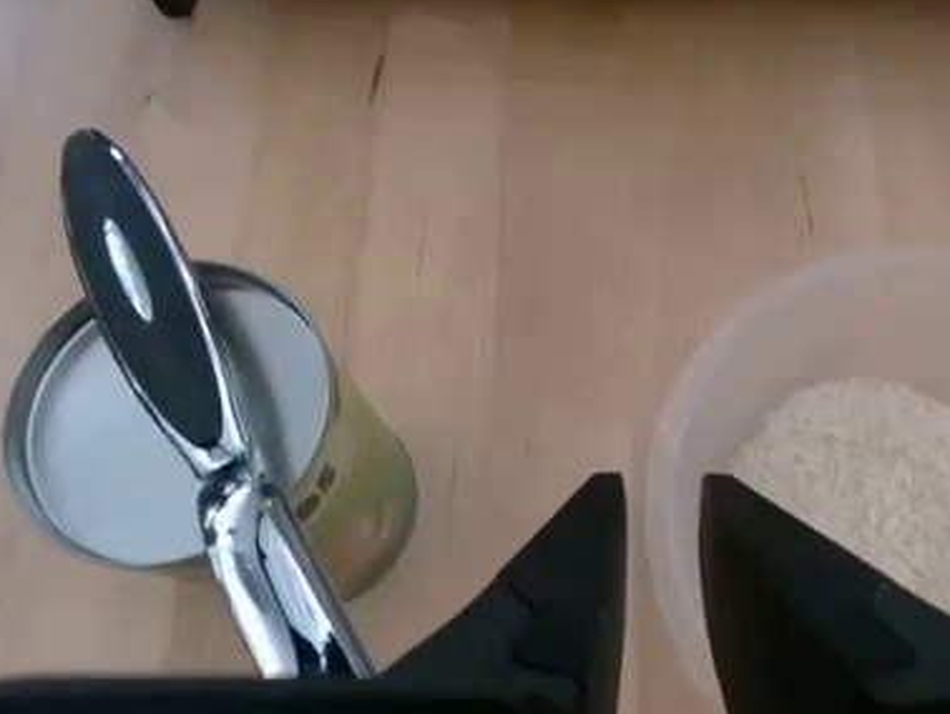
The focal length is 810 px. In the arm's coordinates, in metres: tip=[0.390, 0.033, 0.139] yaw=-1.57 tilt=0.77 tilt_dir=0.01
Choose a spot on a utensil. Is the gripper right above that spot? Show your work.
Utensil: at (144, 290)
Spot straight below the gripper: (637, 645)
Gap right in the picture: about -0.103 m
Gap up in the picture: about 0.056 m
Picture right, in the arm's axes = (cos(yaw), sin(yaw)) = (cos(-1.57), sin(-1.57)) = (0.001, -1.000)
Picture up, in the arm's axes = (-sin(yaw), cos(yaw)) = (1.000, 0.001)
Move = gap right * picture right + gap up * picture up = -0.103 * (0.001, -1.000) + 0.056 * (1.000, 0.001) = (0.056, 0.103) m
Target = tip + move = (0.390, 0.033) + (0.056, 0.103) = (0.446, 0.136) m
Length of the move = sqrt(0.056^2 + 0.103^2) = 0.117 m
Lined up (within 0.02 m)? 0.117 >= 0.02, so no
